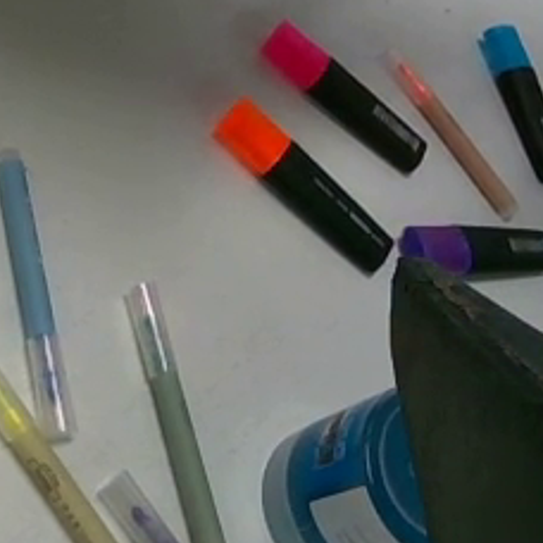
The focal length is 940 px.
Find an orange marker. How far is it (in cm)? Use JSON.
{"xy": [267, 151], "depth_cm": 44.8}
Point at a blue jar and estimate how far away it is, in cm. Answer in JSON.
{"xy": [341, 482], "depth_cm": 33.3}
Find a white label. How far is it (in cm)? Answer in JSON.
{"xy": [363, 541], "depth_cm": 33.0}
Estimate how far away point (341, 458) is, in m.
0.34
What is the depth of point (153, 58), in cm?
46.1
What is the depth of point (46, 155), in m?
0.41
